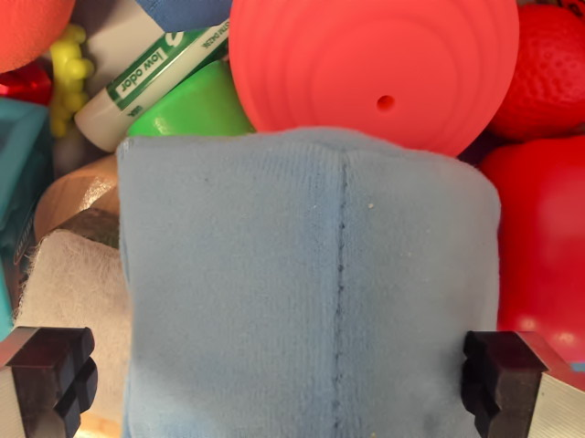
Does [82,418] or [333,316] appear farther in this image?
[82,418]

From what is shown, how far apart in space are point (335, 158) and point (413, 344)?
0.041 meters

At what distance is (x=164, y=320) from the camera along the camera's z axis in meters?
0.095

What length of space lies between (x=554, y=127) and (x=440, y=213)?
0.079 m

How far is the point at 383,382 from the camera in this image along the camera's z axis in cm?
9.0

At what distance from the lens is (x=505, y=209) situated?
0.478 feet

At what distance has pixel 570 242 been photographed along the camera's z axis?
0.438ft

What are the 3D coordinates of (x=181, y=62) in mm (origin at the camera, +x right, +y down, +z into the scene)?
(-40, -55, 161)

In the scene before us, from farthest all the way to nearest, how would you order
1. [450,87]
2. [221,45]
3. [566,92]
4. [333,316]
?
[221,45] > [566,92] > [450,87] > [333,316]

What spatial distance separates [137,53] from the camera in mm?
176

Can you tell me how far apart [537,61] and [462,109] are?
44 mm

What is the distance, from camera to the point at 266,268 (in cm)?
8.6

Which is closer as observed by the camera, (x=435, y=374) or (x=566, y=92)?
(x=435, y=374)

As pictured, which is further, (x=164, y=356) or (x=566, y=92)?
(x=566, y=92)

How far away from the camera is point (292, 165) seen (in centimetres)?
8.3

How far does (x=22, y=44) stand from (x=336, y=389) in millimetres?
124

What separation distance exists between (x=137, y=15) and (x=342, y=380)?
0.497 ft

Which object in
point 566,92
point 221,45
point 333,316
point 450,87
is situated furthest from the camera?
point 221,45

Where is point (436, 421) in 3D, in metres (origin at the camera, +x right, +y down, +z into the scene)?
(0.029, 0.043, 0.100)

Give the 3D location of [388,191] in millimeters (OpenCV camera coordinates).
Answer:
(16, -5, 84)

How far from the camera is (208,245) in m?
0.090

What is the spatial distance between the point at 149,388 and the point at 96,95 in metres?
0.115

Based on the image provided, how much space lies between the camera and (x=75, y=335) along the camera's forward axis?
0.097m
